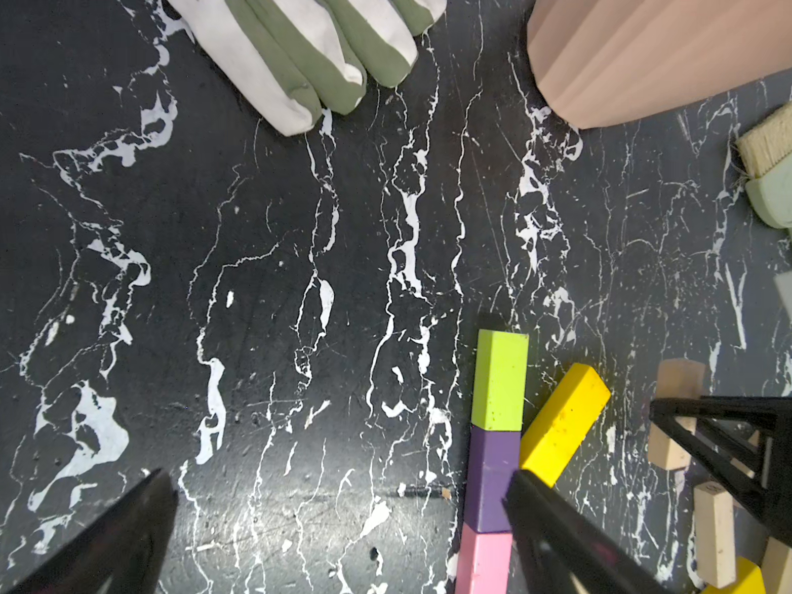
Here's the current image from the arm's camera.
1. The lime green block near (496, 401) on the left side of the tool?
no
2. how far left right up down to get on the glove near (293, 51)
30 millimeters to the left and 117 millimeters up in the gripper's own frame.
3. Given the gripper's current pointing direction, how far ahead of the fingertips is the lime green block near (496, 401)?
Approx. 106 millimeters.
4. Tell the distance of the fingers tips to the yellow block near (560, 427).
209 millimeters from the fingertips.
5. How far does the purple block near (493, 450) sit from the gripper fingertips?
162 millimeters.
